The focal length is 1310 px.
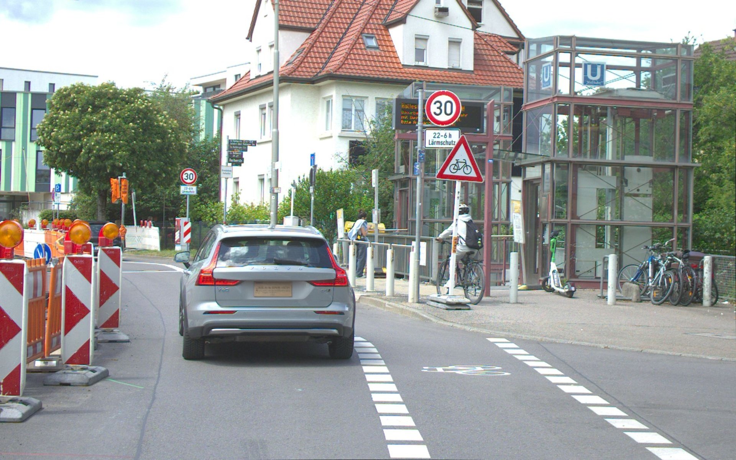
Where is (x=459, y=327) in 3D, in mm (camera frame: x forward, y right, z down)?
(19036, 1357, 1468)

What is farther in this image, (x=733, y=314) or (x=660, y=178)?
(x=660, y=178)

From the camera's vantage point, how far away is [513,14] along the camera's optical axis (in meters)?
62.0

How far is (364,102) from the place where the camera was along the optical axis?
5480 cm

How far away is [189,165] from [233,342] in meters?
45.1

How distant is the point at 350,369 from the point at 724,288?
16.2 metres

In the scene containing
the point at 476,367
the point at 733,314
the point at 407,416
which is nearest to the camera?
the point at 407,416

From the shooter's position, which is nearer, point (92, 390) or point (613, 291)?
point (92, 390)

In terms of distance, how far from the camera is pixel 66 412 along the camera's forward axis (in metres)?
10.4

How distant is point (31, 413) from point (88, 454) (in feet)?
4.81

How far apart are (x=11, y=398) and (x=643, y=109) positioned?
18447 mm

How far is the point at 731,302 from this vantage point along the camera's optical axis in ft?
80.3

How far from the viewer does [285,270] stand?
13.2 metres

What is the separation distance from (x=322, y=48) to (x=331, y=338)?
1760 inches

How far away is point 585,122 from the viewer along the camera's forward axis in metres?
25.5

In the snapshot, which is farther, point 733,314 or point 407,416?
point 733,314

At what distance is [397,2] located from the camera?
58.6 metres

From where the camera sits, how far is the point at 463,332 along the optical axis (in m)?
18.3

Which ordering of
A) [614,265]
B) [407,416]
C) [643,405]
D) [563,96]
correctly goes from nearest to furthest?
[407,416], [643,405], [614,265], [563,96]

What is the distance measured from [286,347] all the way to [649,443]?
196 inches

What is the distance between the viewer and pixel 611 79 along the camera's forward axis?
25.6 m

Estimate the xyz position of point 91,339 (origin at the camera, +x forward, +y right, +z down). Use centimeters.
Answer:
(1228, -256, 106)

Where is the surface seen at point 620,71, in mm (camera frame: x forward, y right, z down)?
(25782, 5004, -3009)
